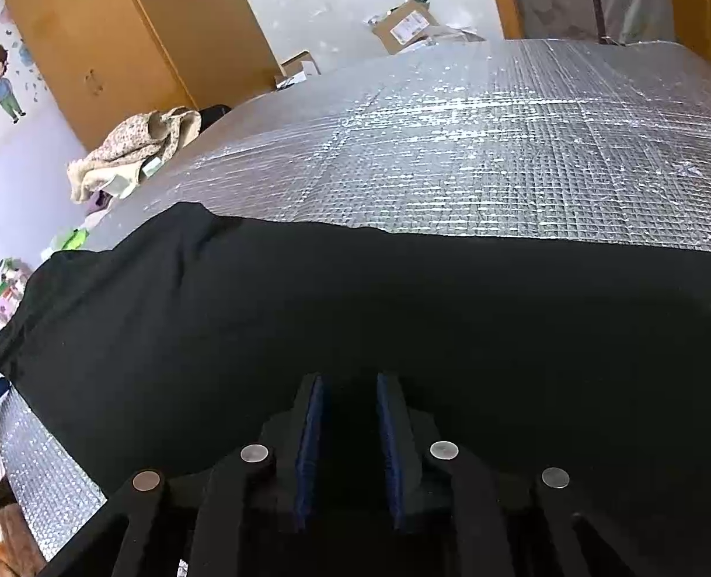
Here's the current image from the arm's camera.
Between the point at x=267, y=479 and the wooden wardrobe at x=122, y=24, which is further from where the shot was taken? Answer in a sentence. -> Of the wooden wardrobe at x=122, y=24 and the point at x=267, y=479, the one farther from the camera is the wooden wardrobe at x=122, y=24.
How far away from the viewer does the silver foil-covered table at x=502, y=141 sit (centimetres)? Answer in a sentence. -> The silver foil-covered table at x=502, y=141 lies at roughly 21.5 cm from the camera.
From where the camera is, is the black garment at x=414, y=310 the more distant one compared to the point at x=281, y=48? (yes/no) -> No
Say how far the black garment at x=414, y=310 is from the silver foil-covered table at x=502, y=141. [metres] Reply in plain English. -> Straight-line distance, the black garment at x=414, y=310 to the silver foil-covered table at x=502, y=141: 0.151 m.
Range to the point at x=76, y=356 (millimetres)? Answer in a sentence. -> From the lens, the point at x=76, y=356 is about 214 mm away.
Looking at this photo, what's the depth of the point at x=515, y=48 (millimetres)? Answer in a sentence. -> The depth of the point at x=515, y=48 is 374 mm.
